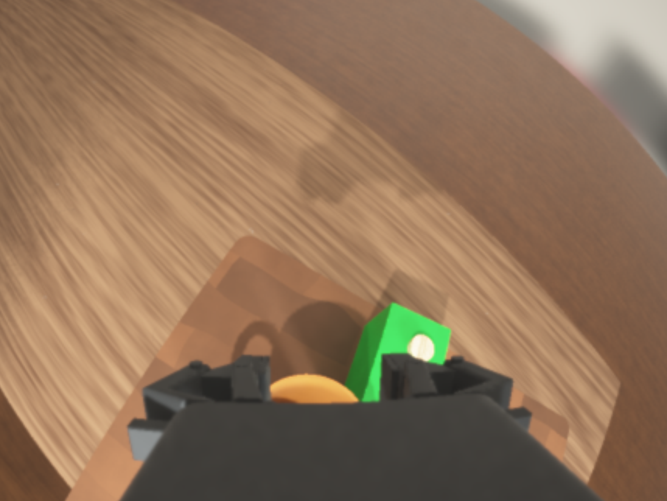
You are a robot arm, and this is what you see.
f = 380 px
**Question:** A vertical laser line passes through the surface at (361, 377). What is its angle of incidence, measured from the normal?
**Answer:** 90°

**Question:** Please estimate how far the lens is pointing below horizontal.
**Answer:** 57°

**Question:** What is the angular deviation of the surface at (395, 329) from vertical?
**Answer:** 89°

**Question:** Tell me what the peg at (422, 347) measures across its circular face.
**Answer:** 2.4cm

